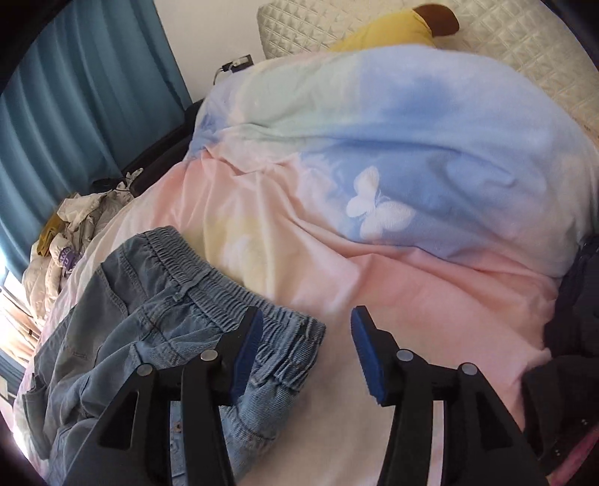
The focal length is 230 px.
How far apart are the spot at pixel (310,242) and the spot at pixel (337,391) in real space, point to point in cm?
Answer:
roughly 14.3cm
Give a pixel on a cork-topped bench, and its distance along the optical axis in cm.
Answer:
not found
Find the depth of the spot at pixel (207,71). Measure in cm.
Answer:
roughly 97.2cm
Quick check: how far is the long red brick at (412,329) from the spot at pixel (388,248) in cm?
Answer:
no long red brick visible
